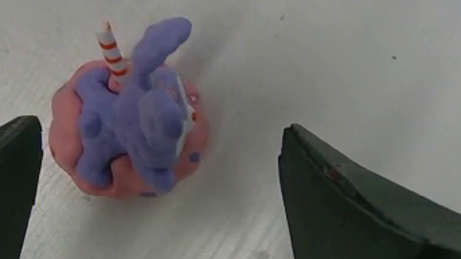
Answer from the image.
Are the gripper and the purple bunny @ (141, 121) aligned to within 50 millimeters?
yes

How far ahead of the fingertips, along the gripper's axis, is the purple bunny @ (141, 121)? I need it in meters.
0.02 meters.

